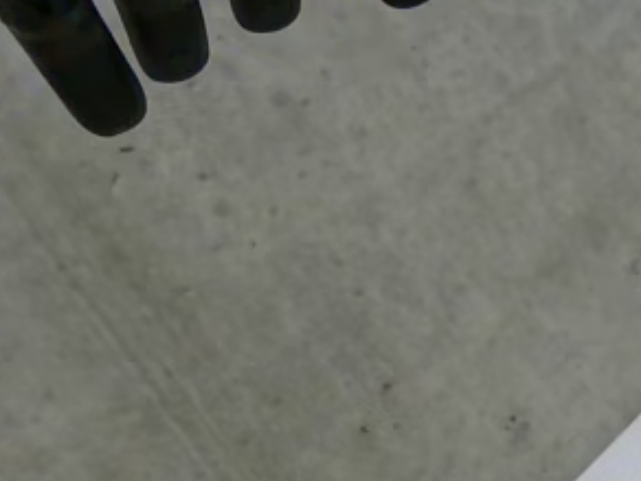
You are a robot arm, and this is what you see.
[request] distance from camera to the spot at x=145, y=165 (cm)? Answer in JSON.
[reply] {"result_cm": 66.4}
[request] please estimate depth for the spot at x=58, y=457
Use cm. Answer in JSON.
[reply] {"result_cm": 59.2}
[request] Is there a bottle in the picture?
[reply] No, there is no bottle in the picture.
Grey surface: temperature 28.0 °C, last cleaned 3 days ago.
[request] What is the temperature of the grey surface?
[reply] The grey surface's temperature is 28.0 °C.
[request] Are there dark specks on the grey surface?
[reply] Yes, there are small dark specks scattered over the grey surface.
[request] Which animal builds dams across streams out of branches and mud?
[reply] Beavers build dams across streams out of branches and mud.
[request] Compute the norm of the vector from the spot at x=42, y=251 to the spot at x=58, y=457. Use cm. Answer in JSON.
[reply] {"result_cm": 14.3}
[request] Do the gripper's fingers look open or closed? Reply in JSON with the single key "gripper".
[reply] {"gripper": "open"}
